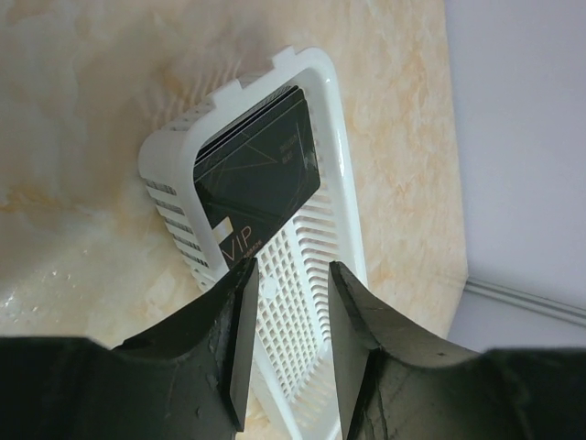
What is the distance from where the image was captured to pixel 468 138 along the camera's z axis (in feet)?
1.843

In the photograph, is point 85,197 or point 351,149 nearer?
point 85,197

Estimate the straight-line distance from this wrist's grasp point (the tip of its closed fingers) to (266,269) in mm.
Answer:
101

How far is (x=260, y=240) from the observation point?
7.71 inches

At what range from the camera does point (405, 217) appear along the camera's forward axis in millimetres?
453

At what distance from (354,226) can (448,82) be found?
0.317 meters

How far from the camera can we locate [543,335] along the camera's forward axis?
0.849m

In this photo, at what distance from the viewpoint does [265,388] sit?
8.13 inches

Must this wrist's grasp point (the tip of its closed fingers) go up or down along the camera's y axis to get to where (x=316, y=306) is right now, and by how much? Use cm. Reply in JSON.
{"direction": "down", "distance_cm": 4.9}

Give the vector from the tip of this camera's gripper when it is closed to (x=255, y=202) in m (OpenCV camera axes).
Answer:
(-0.017, -0.028, 0.037)

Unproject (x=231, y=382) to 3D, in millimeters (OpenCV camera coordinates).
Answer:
(-14, 36, 88)

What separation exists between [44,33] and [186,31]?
2.28 inches

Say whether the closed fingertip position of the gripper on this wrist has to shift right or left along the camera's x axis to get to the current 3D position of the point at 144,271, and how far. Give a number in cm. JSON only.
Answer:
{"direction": "left", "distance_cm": 6.6}

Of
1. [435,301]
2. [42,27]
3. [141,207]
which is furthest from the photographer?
[435,301]

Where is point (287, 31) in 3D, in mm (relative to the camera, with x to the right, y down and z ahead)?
(-3, -105, 219)

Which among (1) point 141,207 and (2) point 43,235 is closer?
(2) point 43,235

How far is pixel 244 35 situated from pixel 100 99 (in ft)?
0.272

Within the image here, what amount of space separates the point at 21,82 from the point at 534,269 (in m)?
0.873

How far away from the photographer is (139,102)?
0.513ft

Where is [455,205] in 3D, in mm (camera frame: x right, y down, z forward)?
(267, -23, 649)

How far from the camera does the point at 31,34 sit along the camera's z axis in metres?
0.122

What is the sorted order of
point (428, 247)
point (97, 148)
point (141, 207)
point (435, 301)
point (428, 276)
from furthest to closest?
point (435, 301)
point (428, 276)
point (428, 247)
point (141, 207)
point (97, 148)

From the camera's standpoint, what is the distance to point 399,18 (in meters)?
0.329

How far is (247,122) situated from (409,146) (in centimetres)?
28.1

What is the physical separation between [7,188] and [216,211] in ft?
0.238

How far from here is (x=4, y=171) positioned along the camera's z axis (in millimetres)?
124

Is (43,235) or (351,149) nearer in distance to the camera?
(43,235)
